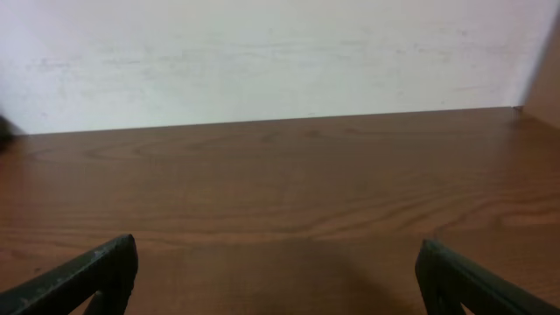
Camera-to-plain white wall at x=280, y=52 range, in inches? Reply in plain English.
21.8 inches.

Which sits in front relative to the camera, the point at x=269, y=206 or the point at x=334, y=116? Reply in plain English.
The point at x=269, y=206, I think.

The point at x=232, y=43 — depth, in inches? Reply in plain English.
I'd say 21.3 inches.

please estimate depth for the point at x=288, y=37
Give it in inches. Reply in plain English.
Approximately 21.2 inches.

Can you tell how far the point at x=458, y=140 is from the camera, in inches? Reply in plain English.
The camera is 20.0 inches from the point at x=458, y=140.

